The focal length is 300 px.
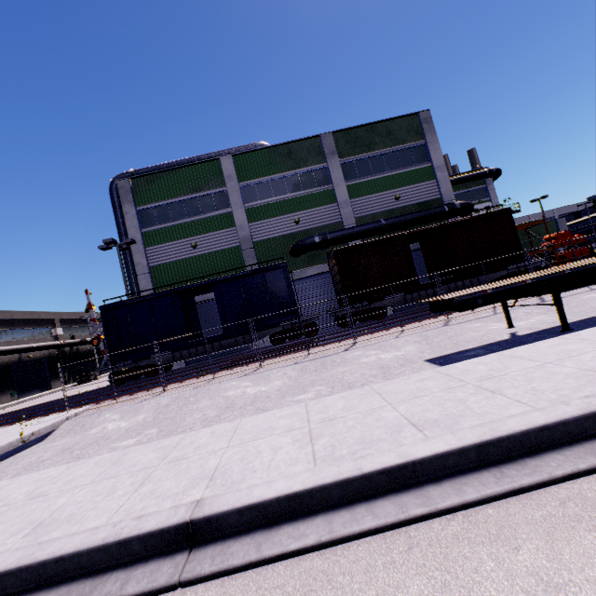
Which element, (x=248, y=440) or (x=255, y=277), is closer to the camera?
(x=248, y=440)

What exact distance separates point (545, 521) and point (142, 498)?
3895 mm

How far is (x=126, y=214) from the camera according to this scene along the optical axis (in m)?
22.5

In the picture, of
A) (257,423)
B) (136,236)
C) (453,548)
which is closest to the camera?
(453,548)

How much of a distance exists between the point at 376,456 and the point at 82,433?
1110 centimetres

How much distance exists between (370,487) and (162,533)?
1985 millimetres

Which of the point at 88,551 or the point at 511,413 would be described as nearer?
the point at 88,551

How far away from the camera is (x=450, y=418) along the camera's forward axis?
11.6 ft

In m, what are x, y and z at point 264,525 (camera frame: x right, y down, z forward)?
(-0.31, 2.11, 2.76)

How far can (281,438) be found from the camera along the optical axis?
13.8ft

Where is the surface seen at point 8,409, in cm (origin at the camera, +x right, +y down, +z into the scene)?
(-2677, 1030, 2759)

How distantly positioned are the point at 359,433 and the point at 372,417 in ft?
1.56

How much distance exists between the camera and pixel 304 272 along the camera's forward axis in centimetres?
2270

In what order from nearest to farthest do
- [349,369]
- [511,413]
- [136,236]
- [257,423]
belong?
[511,413], [257,423], [349,369], [136,236]

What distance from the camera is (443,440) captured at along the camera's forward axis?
304cm

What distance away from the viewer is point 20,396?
119ft

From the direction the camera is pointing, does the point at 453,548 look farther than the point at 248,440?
No

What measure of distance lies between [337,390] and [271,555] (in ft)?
17.5

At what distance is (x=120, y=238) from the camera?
23.3 m

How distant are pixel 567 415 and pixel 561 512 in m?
1.11

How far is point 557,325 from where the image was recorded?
867 cm

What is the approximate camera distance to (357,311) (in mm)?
17250

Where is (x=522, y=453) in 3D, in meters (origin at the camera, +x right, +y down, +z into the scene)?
(2.17, 1.50, 2.88)
